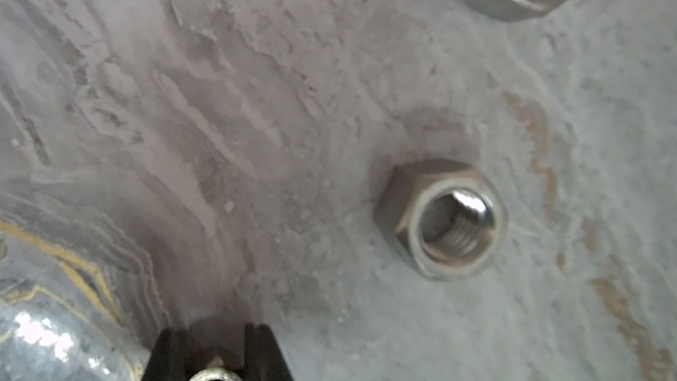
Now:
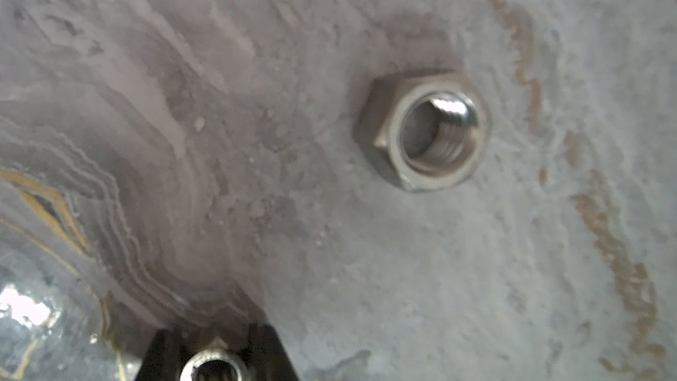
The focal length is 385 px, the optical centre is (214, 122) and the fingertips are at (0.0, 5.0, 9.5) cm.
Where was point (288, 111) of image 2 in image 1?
[312, 195]
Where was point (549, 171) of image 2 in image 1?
[567, 255]
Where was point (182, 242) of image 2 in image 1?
[210, 315]
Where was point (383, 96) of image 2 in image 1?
[403, 188]
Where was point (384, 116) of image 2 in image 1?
[404, 208]
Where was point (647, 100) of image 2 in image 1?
[663, 189]
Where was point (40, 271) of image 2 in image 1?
[78, 339]
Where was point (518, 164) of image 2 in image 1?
[535, 248]
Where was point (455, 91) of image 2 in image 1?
[472, 187]
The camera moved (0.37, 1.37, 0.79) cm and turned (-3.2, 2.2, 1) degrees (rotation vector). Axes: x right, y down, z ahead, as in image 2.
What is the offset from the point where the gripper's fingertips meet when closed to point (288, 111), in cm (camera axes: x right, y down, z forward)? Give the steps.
Match in image 1: (312, 195)
Lens distortion: small, but non-square pixels can throw off triangulation
Estimated depth ≈ 8.9 cm
Right of the camera = (x - centre x) · depth / focal length = (288 - 214) · 8.9 / 385 = 1.7 cm
Down from the camera = (y - centre y) · depth / focal length = (111 - 122) · 8.9 / 385 = -0.3 cm
From the fingertips = (right, down, depth) - fingertips = (1.7, -0.3, 8.9) - (0.0, 5.0, 9.5) = (1.7, -5.3, -0.6) cm
If I closed now, would that point be between the fingertips? no
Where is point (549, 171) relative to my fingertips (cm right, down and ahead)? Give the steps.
Match in image 1: (567, 255)
Lens distortion: small, but non-square pixels can throw off triangulation
Estimated depth ≈ 9.8 cm
Right of the camera ≈ 8.6 cm
Down from the camera ≈ 1.1 cm
From the fingertips = (right, down, depth) - fingertips = (8.6, 1.1, 9.8) - (0.0, 5.0, 9.5) = (8.6, -3.9, 0.3) cm
If I closed now, would that point be between the fingertips? no
